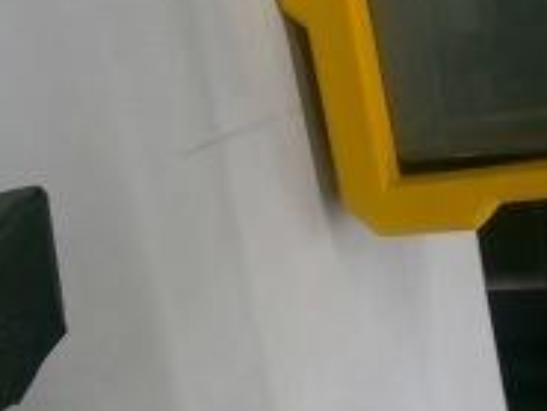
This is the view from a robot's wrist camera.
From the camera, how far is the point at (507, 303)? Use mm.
approximately 1595 millimetres
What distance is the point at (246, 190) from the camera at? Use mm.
approximately 180 millimetres
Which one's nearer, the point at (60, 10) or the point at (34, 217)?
the point at (34, 217)
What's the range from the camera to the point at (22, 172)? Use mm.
approximately 116 millimetres
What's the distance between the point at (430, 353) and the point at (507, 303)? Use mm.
approximately 1395 millimetres
